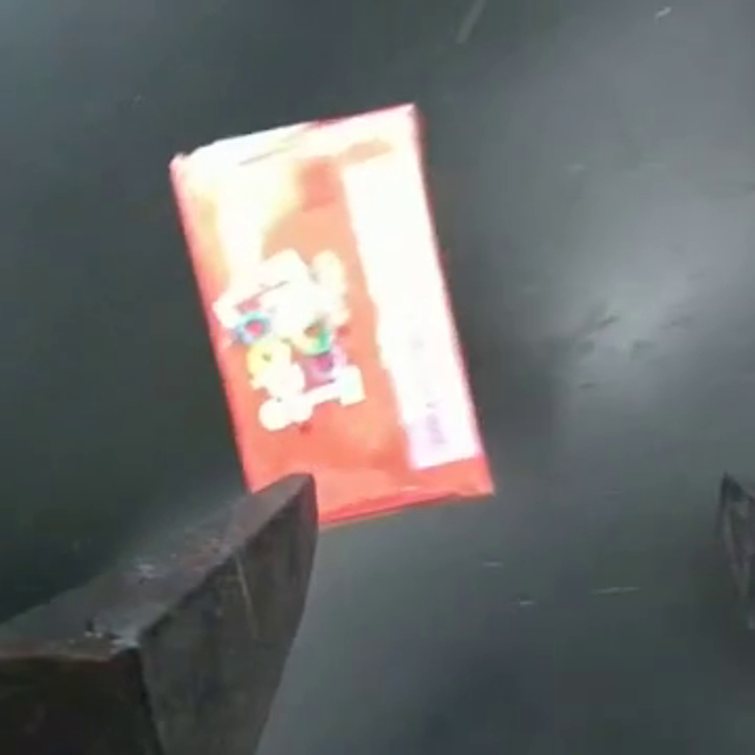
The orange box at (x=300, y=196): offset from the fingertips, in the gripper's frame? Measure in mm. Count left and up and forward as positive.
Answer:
[+38, +46, +25]
